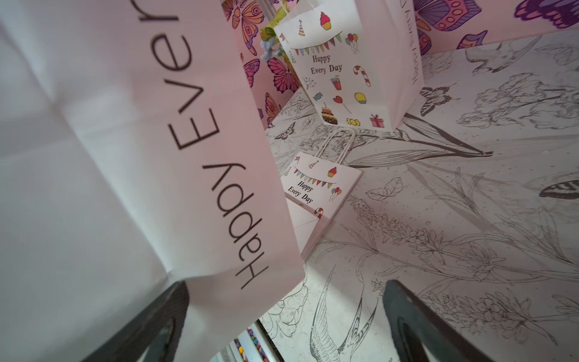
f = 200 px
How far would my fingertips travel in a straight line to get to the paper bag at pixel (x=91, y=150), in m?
0.094 m, roughly.
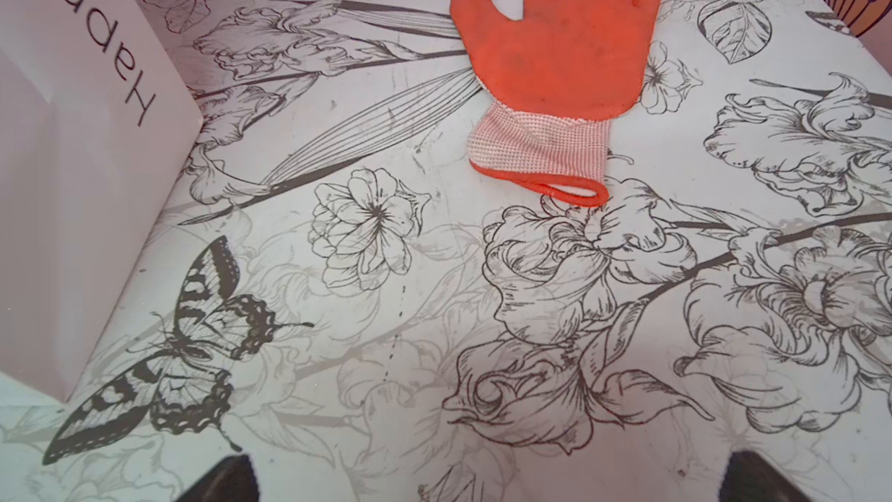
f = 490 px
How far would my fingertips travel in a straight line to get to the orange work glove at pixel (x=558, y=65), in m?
0.221 m, roughly.
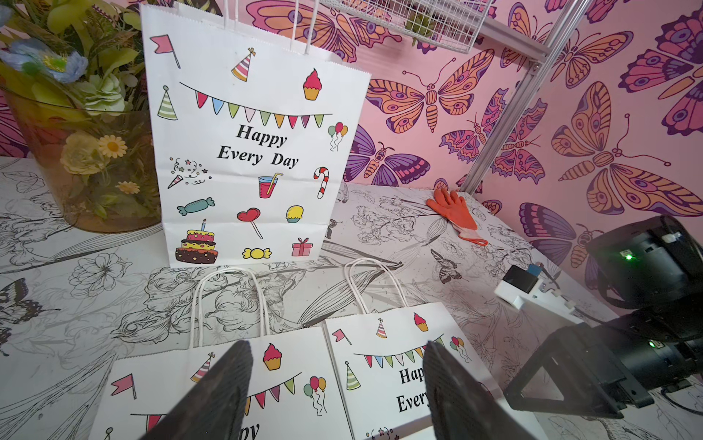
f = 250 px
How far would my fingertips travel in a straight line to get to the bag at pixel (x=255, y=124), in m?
0.230 m, roughly.
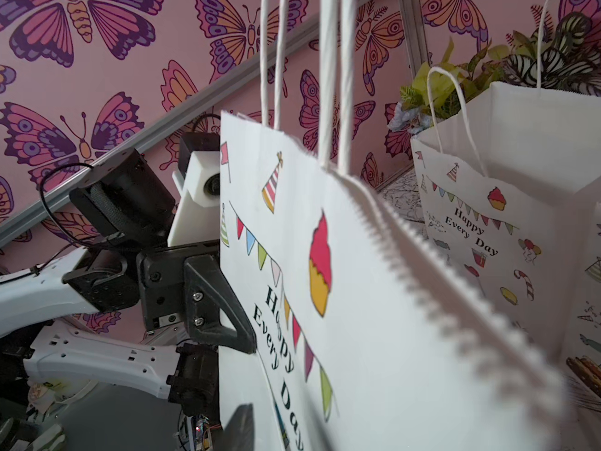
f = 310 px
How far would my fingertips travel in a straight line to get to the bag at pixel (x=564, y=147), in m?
0.447 m, roughly.
